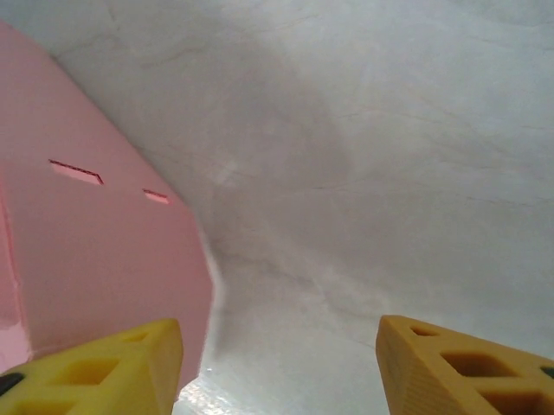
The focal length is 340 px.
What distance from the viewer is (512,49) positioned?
0.486 feet

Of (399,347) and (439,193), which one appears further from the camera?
(439,193)

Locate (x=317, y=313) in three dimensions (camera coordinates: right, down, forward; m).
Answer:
(0.021, 0.049, 0.158)

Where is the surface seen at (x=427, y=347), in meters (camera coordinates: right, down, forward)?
(0.032, 0.029, 0.071)

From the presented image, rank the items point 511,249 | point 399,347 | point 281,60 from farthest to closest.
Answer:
1. point 281,60
2. point 511,249
3. point 399,347

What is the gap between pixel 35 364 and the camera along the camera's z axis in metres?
0.067

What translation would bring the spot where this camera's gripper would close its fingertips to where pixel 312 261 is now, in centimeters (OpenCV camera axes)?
(1.7, -1.0, 6.8)

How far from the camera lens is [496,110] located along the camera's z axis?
0.147 metres

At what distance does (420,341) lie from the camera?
0.074 m

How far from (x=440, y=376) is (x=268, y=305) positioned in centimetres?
10.9

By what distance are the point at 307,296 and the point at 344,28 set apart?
0.132 m

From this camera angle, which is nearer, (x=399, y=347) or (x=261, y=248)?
(x=399, y=347)

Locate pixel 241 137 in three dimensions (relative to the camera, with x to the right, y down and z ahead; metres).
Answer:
(-0.016, -0.037, 0.176)

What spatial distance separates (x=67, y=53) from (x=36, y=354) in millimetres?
202

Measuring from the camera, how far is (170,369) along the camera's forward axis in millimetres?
86

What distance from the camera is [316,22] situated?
172mm

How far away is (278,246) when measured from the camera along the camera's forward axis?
0.165 meters

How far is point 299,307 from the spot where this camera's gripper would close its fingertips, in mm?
69

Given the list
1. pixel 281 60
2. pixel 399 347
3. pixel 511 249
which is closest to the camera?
pixel 399 347

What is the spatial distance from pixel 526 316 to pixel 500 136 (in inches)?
2.99

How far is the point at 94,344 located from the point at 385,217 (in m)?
0.123

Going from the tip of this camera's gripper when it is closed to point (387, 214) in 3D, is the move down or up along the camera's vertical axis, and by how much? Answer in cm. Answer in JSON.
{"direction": "up", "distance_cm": 3.2}

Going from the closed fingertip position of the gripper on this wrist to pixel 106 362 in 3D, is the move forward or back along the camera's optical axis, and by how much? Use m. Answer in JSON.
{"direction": "back", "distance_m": 0.022}

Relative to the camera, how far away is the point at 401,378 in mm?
78

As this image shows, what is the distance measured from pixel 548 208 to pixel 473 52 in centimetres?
7.6

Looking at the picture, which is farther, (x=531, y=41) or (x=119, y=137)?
(x=119, y=137)

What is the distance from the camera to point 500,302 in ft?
0.459
